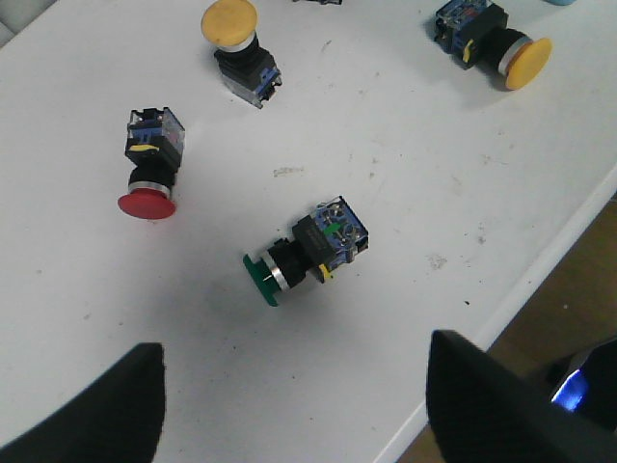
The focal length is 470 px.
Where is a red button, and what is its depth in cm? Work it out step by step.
Position in the image: (145, 203)
Edges: (119, 198), (175, 209)
Size in the image = sqrt((175 - 119)^2 + (209 - 198)^2) = 57 px
Actual size ≈ 3.8 cm
Depth = focal length * actual size / size in the image = 470 * 3.8 / 57 = 31.3 cm
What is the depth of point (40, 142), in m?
0.40
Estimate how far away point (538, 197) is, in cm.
31.1
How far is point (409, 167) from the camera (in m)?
0.34
